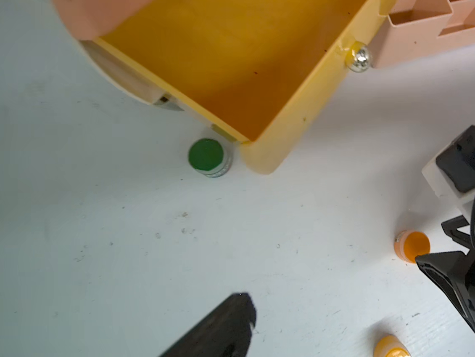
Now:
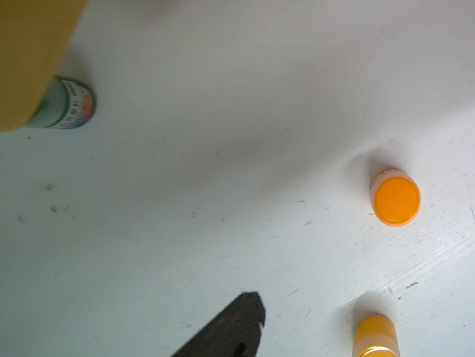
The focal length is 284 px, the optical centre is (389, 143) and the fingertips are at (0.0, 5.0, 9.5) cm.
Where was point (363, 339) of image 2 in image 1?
[382, 352]
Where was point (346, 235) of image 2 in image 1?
[376, 273]
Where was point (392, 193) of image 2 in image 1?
[414, 242]
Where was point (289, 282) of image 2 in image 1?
[334, 304]
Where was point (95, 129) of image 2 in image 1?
[227, 180]
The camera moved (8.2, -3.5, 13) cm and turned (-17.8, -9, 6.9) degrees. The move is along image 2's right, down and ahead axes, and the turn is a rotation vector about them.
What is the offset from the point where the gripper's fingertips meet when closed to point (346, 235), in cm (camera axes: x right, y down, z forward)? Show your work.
Same point in image 1: (376, 273)
Lens distortion: small
Corrected for the turn = (376, 273) rotated by (17.8, 9, -6.9) degrees = (430, 175)
Shift in x = 430 - 346 = 84 px
Pixels from centre = 430 - 389 = 41 px
Depth = (focal length * move right - pixels from centre * move ahead) / shift = (284 * 8.2 - 41 * 13) / 84 = (2328.8 - 533) / 84 = 1795.8 / 84 = 21.4 cm
Right of the camera ≈ -3.2 cm
Down from the camera ≈ 6.5 cm
From the fingertips = (right, down, depth) - fingertips = (-3.2, 6.5, 21.4) - (0.0, 5.0, 9.5) = (-3.2, 1.5, 11.9) cm
Between the fingers? no
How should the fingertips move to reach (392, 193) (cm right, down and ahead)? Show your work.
Same point in image 1: (414, 242)
Lens distortion: small
Corrected for the turn = (414, 242) rotated by (17.8, 9, -6.9) degrees = (464, 145)
Shift in x = 464 - 392 = 72 px
Pixels from centre = 464 - 389 = 75 px
Depth = (focal length * move right - pixels from centre * move ahead) / shift = (284 * 8.2 - 75 * 13) / 72 = (2328.8 - 975) / 72 = 1353.8 / 72 = 18.8 cm
Right of the camera ≈ 0.2 cm
Down from the camera ≈ 3.1 cm
From the fingertips = (right, down, depth) - fingertips = (0.2, 3.1, 18.8) - (0.0, 5.0, 9.5) = (0.2, -1.9, 9.3) cm
Between the fingers? no
